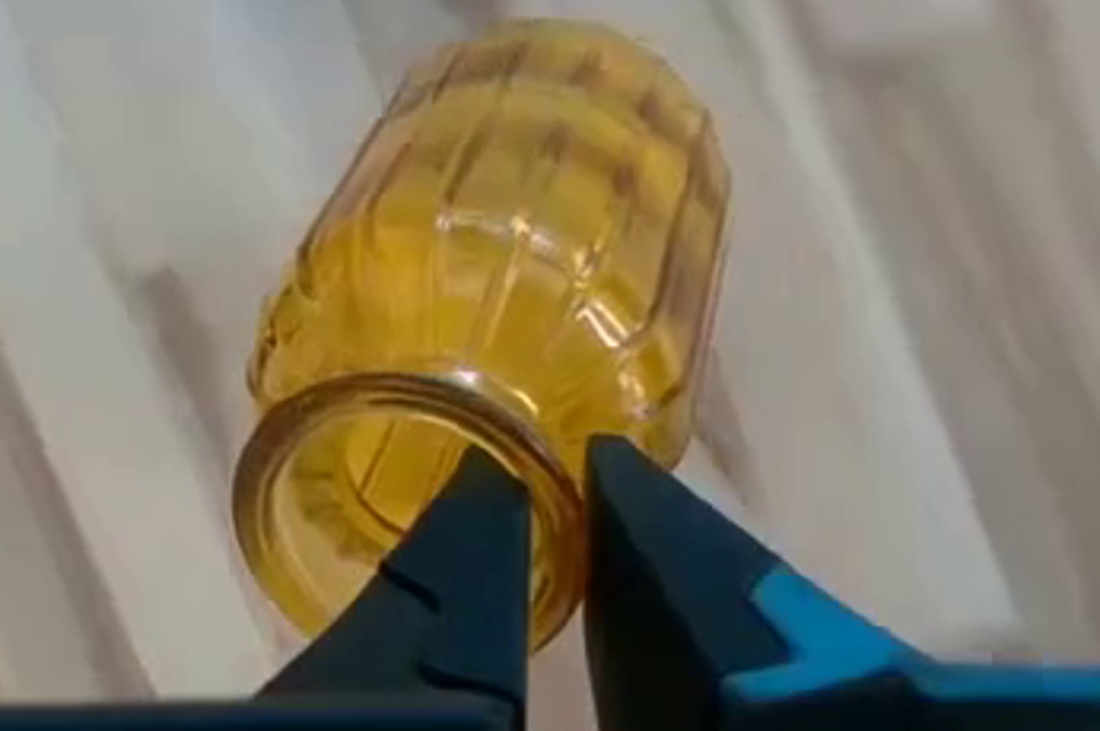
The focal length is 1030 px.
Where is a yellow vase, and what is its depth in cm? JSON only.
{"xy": [491, 306], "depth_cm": 10.9}
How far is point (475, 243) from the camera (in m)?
0.111
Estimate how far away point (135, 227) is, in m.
0.274
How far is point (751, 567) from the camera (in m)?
0.074
